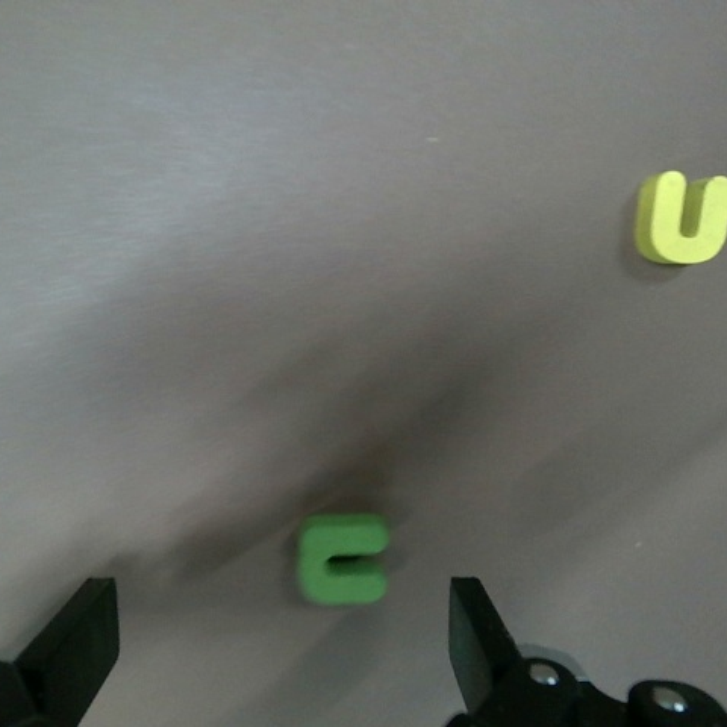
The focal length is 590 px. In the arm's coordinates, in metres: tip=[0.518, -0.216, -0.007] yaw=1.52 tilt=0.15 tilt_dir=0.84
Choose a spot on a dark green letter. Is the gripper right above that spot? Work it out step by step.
Dark green letter: at (344, 559)
Going straight down, the gripper lands at: (283, 587)
Gap right in the picture ≈ 0.017 m
Gap up in the picture ≈ 0.008 m
Picture right, in the arm's axes = (cos(yaw), sin(yaw)) = (cos(1.52), sin(1.52)) = (0.051, 0.999)
Picture up, in the arm's axes = (-sin(yaw), cos(yaw)) = (-0.999, 0.051)
Move = gap right × picture right + gap up × picture up = 0.017 × (0.051, 0.999) + 0.008 × (-0.999, 0.051) = (-0.007, 0.017) m
New position = tip + move = (0.518, -0.216) + (-0.007, 0.017) = (0.511, -0.199) m
Distance to move = √((-0.007)² + 0.017²) = 0.018 m
Lined up (within 0.02 m)? 0.018 < 0.02, so yes
